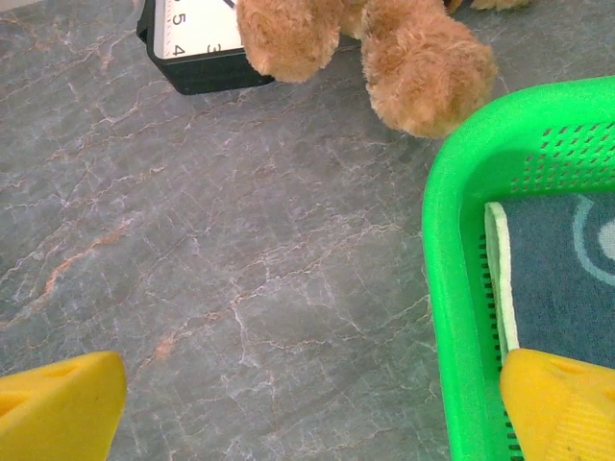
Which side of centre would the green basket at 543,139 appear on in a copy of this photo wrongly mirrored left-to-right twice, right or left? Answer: right
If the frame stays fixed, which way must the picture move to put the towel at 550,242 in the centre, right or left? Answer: left
